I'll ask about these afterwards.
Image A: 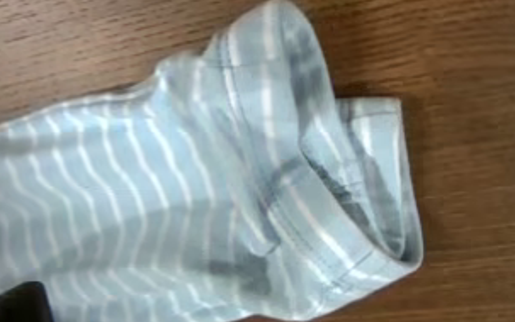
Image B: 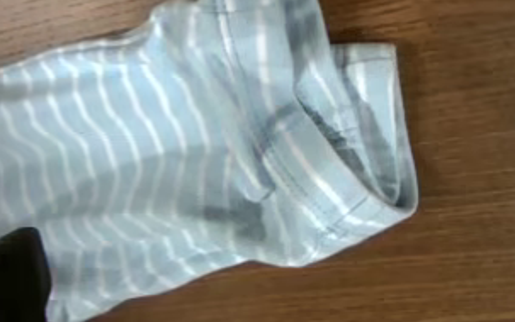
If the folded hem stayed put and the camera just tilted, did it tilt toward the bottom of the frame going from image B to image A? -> no
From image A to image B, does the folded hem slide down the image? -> no
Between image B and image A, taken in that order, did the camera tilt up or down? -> up
